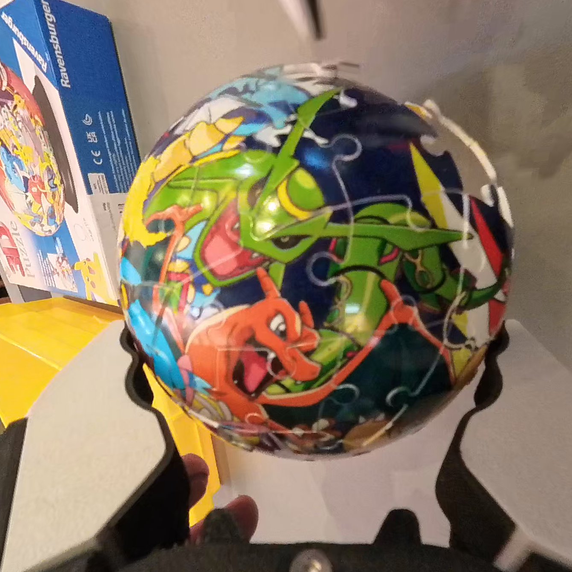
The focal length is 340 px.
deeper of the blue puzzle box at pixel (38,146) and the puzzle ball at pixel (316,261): the blue puzzle box
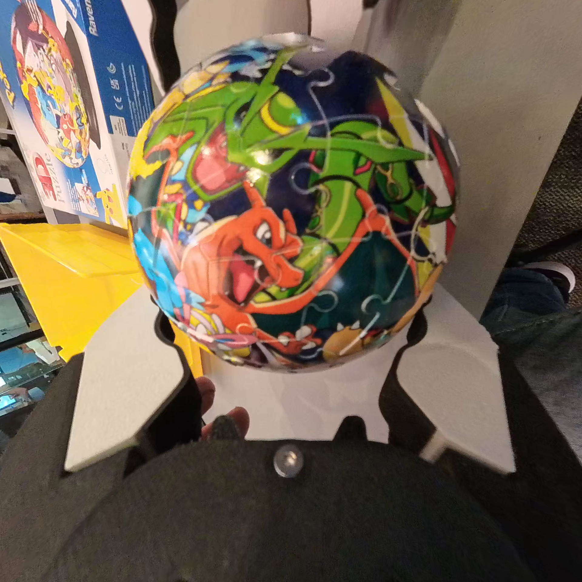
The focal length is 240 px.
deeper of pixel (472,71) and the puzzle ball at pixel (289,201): pixel (472,71)
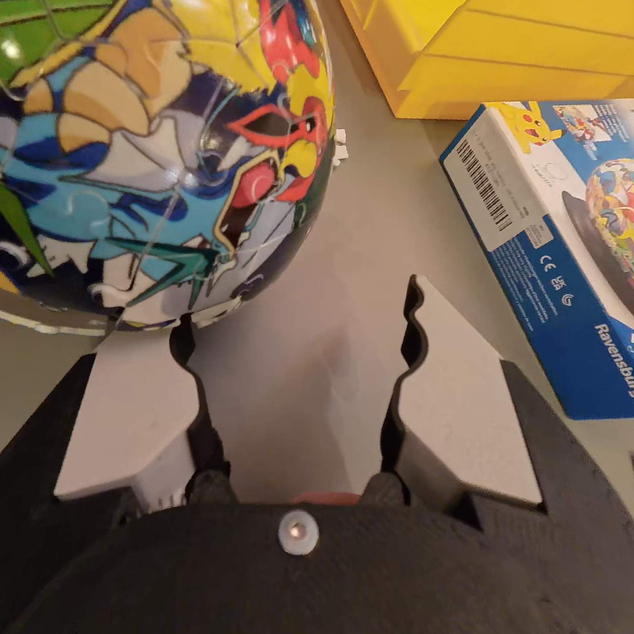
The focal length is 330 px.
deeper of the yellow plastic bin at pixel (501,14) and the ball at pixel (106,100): the yellow plastic bin
